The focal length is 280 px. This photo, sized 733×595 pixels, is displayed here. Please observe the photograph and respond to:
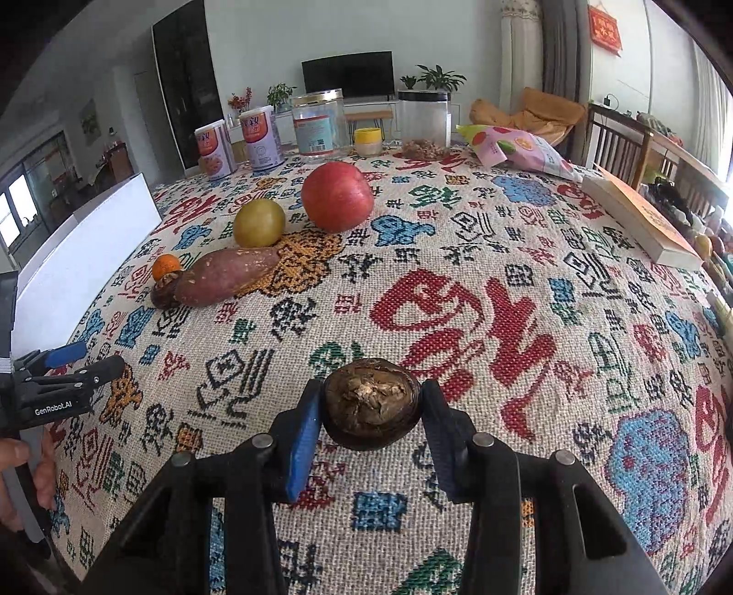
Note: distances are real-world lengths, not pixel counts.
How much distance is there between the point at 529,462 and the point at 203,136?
2.020 feet

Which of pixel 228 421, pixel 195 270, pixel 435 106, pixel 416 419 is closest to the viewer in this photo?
pixel 416 419

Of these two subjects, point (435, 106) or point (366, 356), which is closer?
point (366, 356)

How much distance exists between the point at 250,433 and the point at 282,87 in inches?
122.75

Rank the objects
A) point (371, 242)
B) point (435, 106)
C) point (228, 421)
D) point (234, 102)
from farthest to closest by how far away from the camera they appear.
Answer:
point (234, 102)
point (435, 106)
point (371, 242)
point (228, 421)

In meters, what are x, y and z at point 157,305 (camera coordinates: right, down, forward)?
(-0.189, -0.009, 0.199)

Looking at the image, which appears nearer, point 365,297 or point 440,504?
point 440,504

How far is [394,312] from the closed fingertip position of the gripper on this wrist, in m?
0.069

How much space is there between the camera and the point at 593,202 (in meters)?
0.297

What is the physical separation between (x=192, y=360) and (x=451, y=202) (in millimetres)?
291

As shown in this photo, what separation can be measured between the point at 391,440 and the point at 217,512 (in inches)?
3.77

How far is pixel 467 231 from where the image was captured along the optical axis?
245 mm

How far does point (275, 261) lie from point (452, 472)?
0.194m

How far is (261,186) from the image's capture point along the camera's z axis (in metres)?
0.380

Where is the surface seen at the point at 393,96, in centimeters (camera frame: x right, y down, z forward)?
(21.9, -207.6, 208.6)

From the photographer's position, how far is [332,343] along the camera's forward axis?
17.1 centimetres

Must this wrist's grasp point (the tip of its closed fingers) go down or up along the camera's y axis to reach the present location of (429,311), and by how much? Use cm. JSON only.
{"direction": "up", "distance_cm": 3.9}

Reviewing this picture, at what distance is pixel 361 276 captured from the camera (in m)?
0.210

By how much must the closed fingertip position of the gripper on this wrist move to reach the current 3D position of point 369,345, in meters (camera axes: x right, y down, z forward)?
(-0.002, -0.019, 0.038)

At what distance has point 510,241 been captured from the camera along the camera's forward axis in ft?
0.759

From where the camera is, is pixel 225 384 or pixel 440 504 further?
pixel 225 384

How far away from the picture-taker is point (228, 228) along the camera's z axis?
296 mm

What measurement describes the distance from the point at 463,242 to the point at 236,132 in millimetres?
3209

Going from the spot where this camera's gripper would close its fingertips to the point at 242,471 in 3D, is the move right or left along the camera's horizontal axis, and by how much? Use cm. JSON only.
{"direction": "left", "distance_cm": 3.4}

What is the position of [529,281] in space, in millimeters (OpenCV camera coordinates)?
(122, -26, 192)

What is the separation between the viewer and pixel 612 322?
0.159 m

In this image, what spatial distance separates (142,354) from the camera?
175mm
